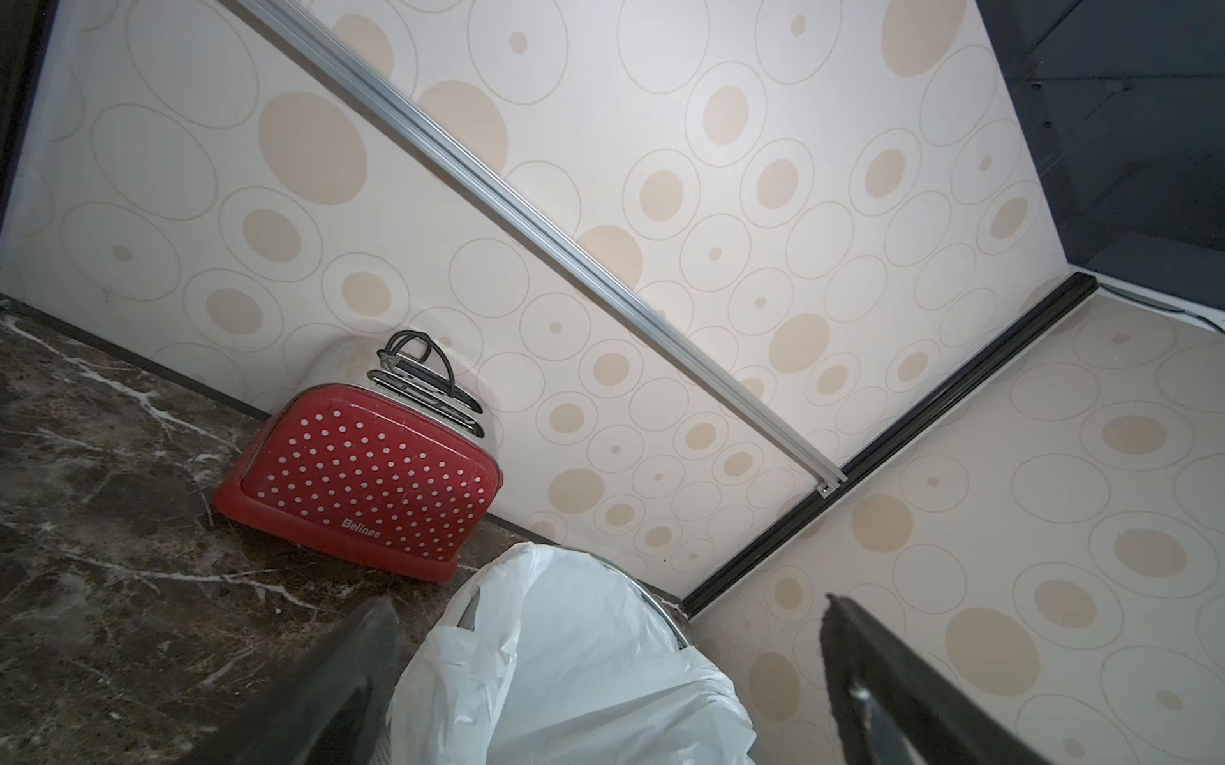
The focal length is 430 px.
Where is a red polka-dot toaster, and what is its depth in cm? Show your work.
Location: (367, 473)
Edges: (288, 404), (486, 511)
Size in the image = √((486 - 288)² + (511 - 404)²) = 225 px
Real size ≈ 24.3 cm
Distance = focal length · real size / size in the image = 430 · 24.3 / 225 = 46.4 cm
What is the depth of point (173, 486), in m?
0.448
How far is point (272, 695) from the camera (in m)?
0.063
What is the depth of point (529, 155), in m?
0.511
